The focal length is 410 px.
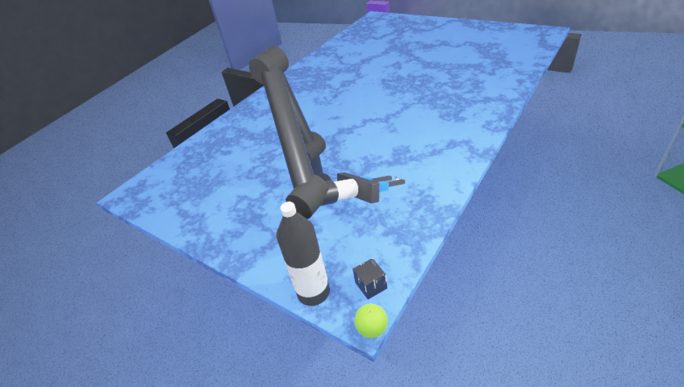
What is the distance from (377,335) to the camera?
0.926 m

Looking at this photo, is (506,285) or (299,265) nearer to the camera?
(299,265)

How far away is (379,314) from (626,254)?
1475 millimetres

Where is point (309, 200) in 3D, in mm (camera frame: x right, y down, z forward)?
(-75, 16, 941)

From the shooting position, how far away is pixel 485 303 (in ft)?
5.667

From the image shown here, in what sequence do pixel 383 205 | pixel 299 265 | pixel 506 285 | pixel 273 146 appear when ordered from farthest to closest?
pixel 506 285 > pixel 273 146 > pixel 383 205 > pixel 299 265

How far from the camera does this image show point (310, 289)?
99.8 centimetres

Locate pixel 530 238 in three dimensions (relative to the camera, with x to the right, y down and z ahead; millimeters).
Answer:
(899, 214, 1950)

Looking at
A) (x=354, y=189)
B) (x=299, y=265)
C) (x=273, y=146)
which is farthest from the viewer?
(x=273, y=146)

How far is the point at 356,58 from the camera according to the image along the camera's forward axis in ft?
6.952

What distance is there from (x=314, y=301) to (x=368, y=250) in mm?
221

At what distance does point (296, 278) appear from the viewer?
973 mm

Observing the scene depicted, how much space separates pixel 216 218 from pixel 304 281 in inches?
19.89

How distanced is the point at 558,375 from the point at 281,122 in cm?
133.0

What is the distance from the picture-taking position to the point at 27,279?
2187mm

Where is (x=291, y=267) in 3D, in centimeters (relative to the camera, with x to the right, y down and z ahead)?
(-11.7, 17.1, 94.7)

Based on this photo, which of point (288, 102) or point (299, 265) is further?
point (288, 102)

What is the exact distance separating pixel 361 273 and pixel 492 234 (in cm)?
119.4

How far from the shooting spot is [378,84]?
6.163ft

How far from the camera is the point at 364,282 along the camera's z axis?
1.001m

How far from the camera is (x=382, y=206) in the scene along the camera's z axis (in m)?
1.279

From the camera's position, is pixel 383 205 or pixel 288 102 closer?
pixel 288 102

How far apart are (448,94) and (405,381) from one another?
45.68 inches
